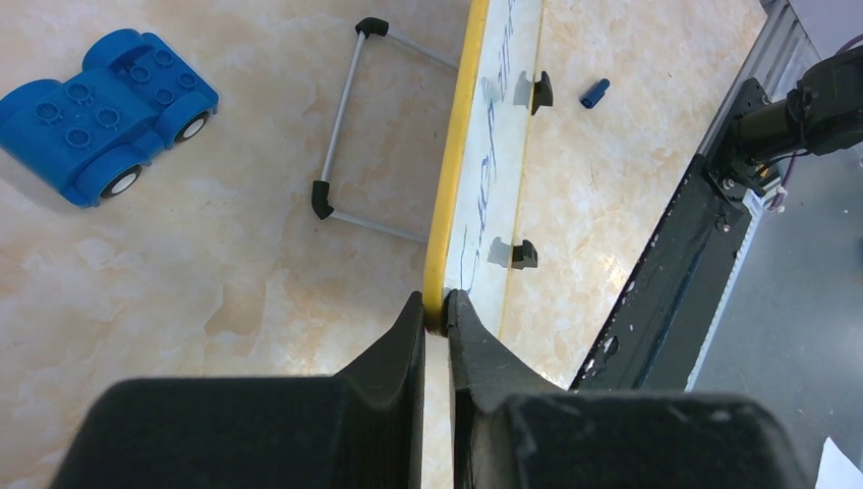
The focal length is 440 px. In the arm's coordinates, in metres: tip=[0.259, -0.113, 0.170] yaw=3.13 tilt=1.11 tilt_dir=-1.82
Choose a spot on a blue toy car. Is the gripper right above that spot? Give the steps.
Blue toy car: at (88, 126)
Spot straight below the gripper: (335, 314)
Gap right in the image ≈ -0.134 m
Gap up in the image ≈ 0.086 m
Image right, in the arm's axes = (cos(yaw), sin(yaw)) = (cos(3.13), sin(3.13)) = (-1.000, 0.012)
Image up, in the arm's axes = (-sin(yaw), cos(yaw)) = (-0.012, -1.000)
Move = gap right × image right + gap up × image up = -0.134 × (-1.000, 0.012) + 0.086 × (-0.012, -1.000) = (0.133, -0.088) m
New position = tip + move = (0.259, -0.113) + (0.133, -0.088) = (0.392, -0.201) m
Length of the move = √(0.133² + (-0.088)²) = 0.159 m
Lined up (within 0.02 m)? 0.159 ≥ 0.02, so no
